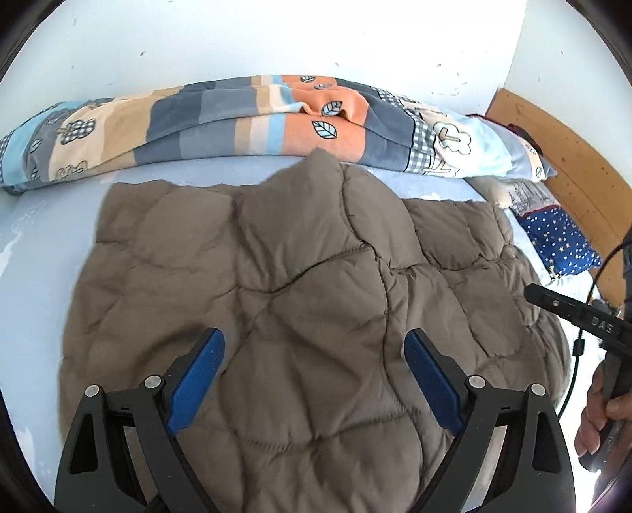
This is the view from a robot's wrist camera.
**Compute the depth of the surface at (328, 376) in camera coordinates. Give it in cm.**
11.2cm

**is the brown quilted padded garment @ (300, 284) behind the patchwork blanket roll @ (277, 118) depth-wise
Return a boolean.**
false

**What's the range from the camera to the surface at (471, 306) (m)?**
0.162m

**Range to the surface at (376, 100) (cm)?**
46.3cm

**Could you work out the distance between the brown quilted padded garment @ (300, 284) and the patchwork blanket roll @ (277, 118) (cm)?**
40.3cm

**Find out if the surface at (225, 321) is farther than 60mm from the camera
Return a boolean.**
true

